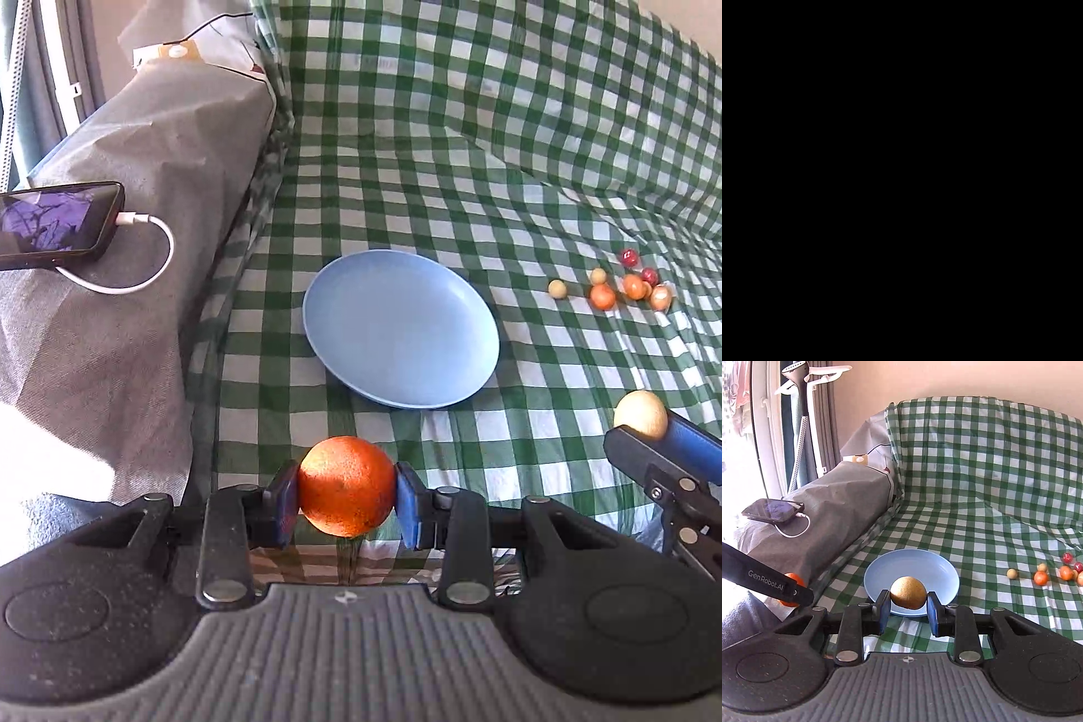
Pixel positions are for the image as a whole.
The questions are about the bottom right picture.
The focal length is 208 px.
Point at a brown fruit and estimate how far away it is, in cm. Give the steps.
Location: (908, 592)
Edges: (904, 607), (913, 577)
Size in the image = √((913 − 904)² + (607 − 577)²) = 31 px
Physical size ≈ 2.0 cm
Distance from the camera = focal length × physical size ÷ size in the image = 208 × 2.0 ÷ 31 = 13.4 cm
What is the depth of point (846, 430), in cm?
99.8
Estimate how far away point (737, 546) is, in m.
0.290
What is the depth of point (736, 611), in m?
0.253
